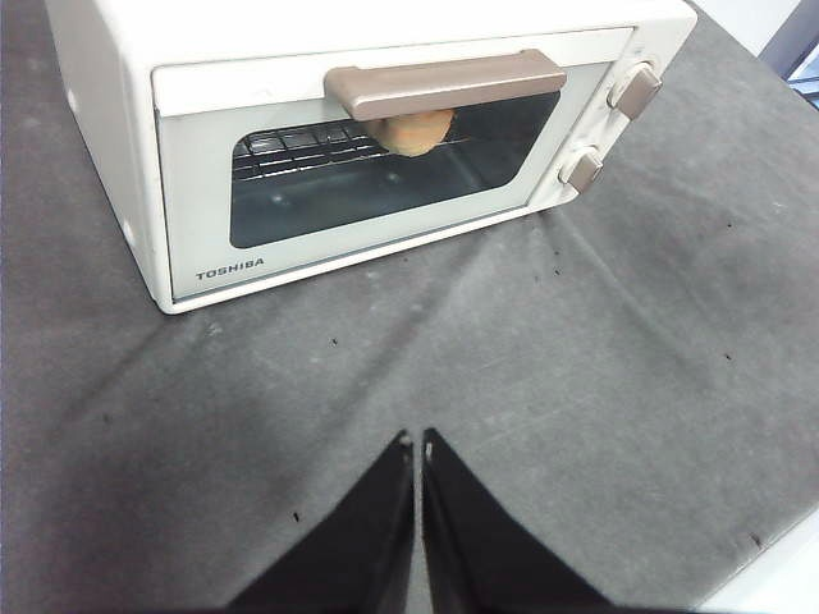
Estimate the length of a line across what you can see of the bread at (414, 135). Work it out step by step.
True span ≈ 4.6 cm
Edges: (378, 141), (449, 130)
Apparent span = √((449 - 378)² + (141 - 130)²) = 72 px
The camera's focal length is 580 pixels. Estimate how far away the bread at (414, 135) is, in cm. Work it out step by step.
Depth = focal length × true span / apparent span = 580 × 4.6 / 72 = 37.1 cm
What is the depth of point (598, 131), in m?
0.45
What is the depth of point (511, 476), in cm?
38.6
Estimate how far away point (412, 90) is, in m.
0.27
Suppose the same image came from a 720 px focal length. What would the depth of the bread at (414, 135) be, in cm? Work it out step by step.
Depth = focal length × true span / apparent span = 720 × 4.6 / 72 = 46.0 cm
